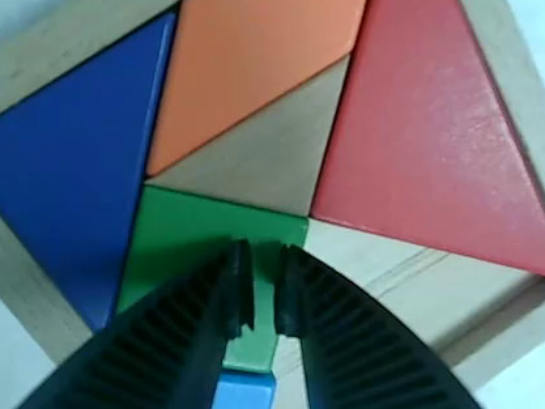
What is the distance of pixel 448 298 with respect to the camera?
0.14 meters

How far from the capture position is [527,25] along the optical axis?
0.453 ft

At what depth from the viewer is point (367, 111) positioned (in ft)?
0.41

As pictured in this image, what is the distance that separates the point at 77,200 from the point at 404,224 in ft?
0.23

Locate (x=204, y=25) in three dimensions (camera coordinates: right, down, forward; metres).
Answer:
(-0.013, -0.035, 0.113)

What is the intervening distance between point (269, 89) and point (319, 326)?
0.05 m

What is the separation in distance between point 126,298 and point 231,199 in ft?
0.10

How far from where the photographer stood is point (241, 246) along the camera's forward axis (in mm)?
119

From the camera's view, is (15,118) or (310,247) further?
(310,247)

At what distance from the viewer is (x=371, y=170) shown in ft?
0.42

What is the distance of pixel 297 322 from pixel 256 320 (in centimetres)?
1.9

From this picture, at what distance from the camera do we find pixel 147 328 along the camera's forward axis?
99 mm

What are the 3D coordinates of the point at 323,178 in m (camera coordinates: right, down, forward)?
(0.011, -0.006, 0.125)

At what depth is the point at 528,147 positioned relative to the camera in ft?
0.44

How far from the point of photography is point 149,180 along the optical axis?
117 mm

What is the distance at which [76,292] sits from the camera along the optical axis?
4.72 inches

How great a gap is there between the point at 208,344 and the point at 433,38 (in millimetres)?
77

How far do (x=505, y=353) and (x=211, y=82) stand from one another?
96mm

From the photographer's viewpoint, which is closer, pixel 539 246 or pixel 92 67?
pixel 92 67

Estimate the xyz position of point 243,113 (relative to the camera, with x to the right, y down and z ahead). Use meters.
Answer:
(-0.006, -0.018, 0.118)

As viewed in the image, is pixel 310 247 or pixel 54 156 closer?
pixel 54 156
